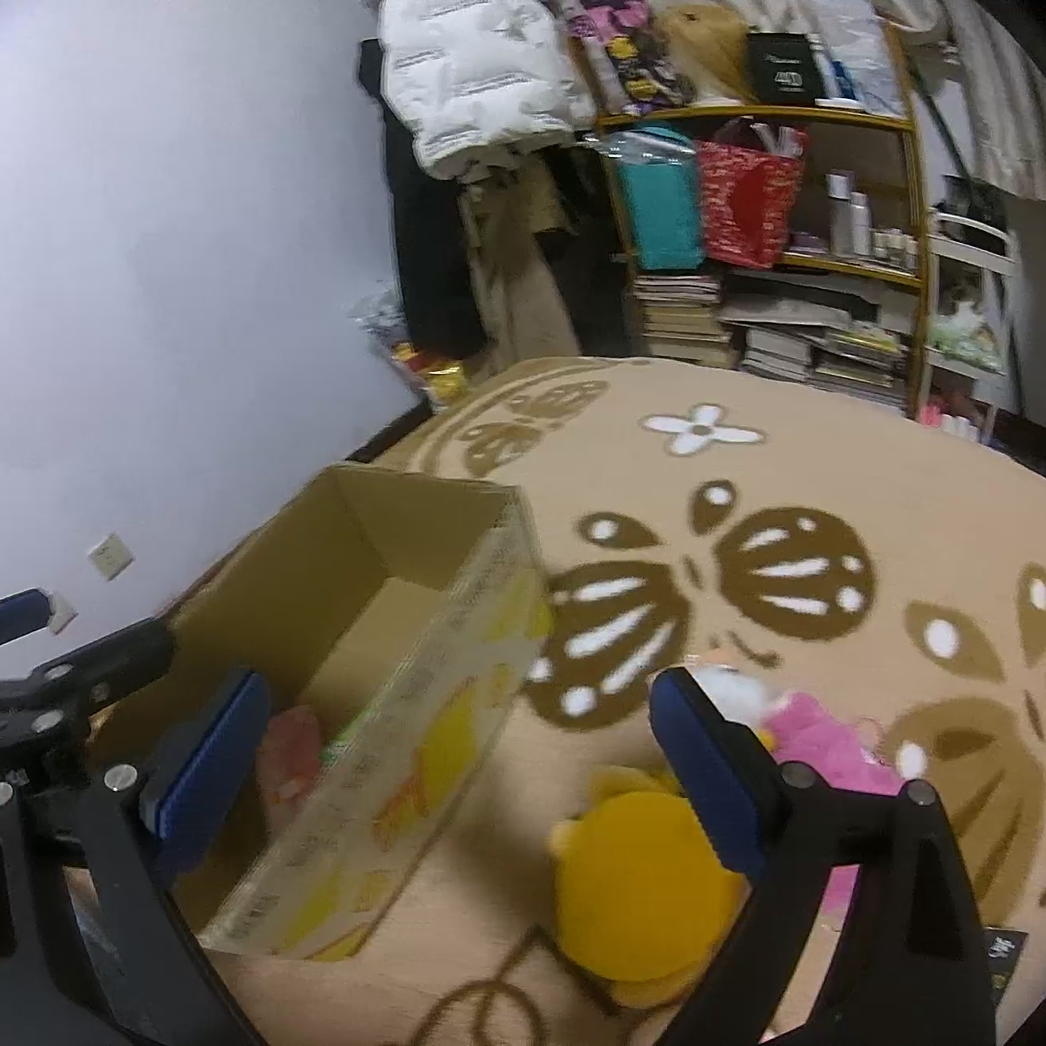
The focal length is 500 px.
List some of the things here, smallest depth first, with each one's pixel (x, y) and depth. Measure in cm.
1. yellow plush toy: [644, 900], 14.4 cm
2. pink plush toy: [801, 730], 16.9 cm
3. white plush toy: [740, 698], 19.0 cm
4. cardboard box: [410, 612], 34.8 cm
5. red bag: [748, 195], 63.9 cm
6. teal bag: [657, 168], 71.5 cm
7. book stack: [777, 352], 88.9 cm
8. book stack: [678, 318], 97.2 cm

